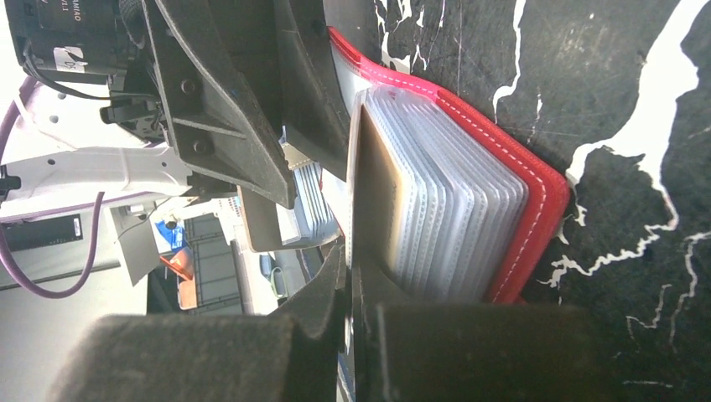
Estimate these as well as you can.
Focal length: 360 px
Question: Which is closest to the camera between the point at [70, 189] and the point at [70, 322]?
Answer: point at [70, 189]

Question: Which is closest to the camera between the point at [75, 319] and the point at [261, 74]?
Answer: point at [261, 74]

Question: Which is closest to the camera between the point at [693, 182] and the point at [204, 236]?
Answer: point at [693, 182]

Question: In the actual world, the point at [631, 280] is how far from the point at [204, 236], in millimetres? Roughly is fine.
Answer: 3193

Question: Along the viewing direction, how far away is the point at [631, 280], in millimetres? Roughly is fine.
Answer: 74

